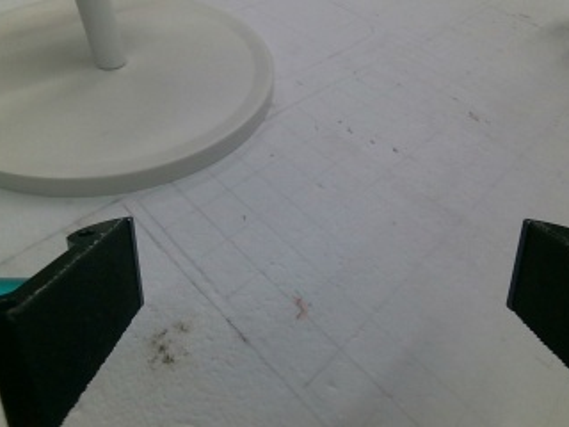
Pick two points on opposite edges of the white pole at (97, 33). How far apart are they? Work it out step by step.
Physical size ≈ 1.7 cm
Opposite edges: (87, 37), (116, 28)
Size in pixels = √((116 - 87)² + (37 - 28)²) = 30 px
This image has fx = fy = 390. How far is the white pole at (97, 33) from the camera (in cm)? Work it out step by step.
Depth = focal length · physical size / size in pixels = 390 · 1.7 / 30 = 22.1 cm
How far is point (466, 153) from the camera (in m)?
0.236
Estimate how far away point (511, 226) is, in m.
0.202
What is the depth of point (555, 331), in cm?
8.2
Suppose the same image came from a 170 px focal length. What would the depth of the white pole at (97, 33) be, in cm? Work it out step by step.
Depth = focal length · physical size / size in pixels = 170 · 1.7 / 30 = 9.6 cm
